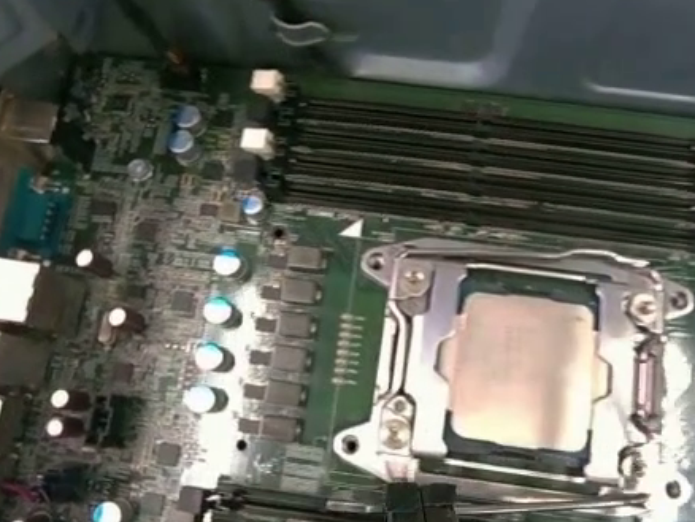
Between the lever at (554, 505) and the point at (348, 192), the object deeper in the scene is the point at (348, 192).
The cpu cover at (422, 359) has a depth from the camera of 7.3 inches.
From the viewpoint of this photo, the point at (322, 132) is 8.2 inches away.
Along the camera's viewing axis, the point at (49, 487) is 6.8 inches out.
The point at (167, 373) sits 7.7 inches from the camera.
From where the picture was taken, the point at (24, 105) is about 7.5 inches away.
